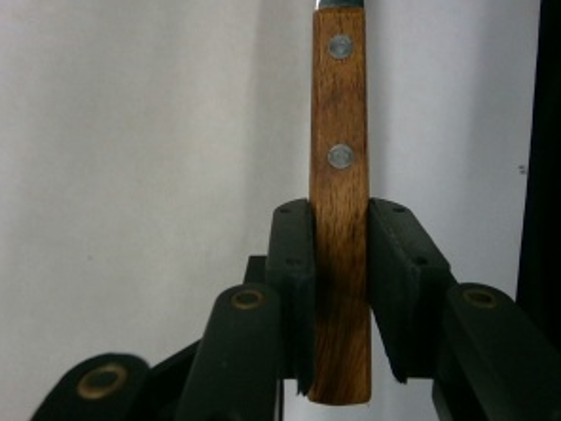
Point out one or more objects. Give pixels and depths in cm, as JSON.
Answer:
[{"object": "riveted wooden handle", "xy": [340, 167], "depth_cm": 8.8}]

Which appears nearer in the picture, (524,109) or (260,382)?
(260,382)

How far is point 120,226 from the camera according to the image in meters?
0.144

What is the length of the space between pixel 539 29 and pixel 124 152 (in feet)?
0.502

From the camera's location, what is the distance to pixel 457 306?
62 mm

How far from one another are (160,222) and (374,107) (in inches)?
3.30

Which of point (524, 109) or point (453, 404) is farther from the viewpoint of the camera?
point (524, 109)

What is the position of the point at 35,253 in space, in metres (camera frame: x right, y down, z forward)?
(-0.083, 0.015, 0.145)

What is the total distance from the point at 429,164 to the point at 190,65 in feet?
0.297

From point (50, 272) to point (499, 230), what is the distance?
15.3cm

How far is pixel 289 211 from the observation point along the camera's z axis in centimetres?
9.3

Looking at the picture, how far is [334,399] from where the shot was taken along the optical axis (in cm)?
8.8

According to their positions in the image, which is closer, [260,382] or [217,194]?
[260,382]

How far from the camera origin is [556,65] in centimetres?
17.1

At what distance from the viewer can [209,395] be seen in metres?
0.048

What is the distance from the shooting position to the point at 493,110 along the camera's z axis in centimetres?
13.8

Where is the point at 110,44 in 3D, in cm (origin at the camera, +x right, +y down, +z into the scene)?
(-6.1, -5.9, 15.0)

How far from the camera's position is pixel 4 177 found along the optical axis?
0.148m
